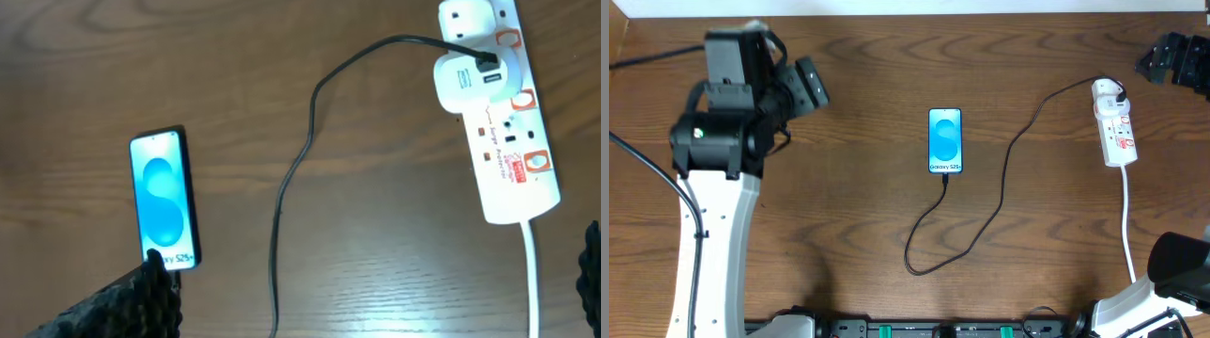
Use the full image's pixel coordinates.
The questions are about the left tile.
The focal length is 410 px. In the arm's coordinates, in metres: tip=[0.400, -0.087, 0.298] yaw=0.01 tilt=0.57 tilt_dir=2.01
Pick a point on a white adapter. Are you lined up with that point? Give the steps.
White adapter: at (464, 83)
Where the gripper would land: (447, 194)
Offset right in the picture ≈ 0.019 m
Offset up in the picture ≈ 0.095 m
Picture right, in the arm's axes = (cos(yaw), sin(yaw)) = (cos(0.01), sin(0.01)) = (1.000, 0.010)
Picture up, in the arm's axes = (-sin(yaw), cos(yaw)) = (-0.010, 1.000)
Move = offset right × picture right + offset up × picture up = 0.019 × (1.000, 0.010) + 0.095 × (-0.010, 1.000) = (0.018, 0.095) m
New position = tip + move = (0.400, -0.087) + (0.018, 0.095) = (0.418, 0.008) m
Distance to move = √(0.018² + 0.095²) = 0.097 m
Lined up (within 0.02 m)? 0.097 ≥ 0.02, so no
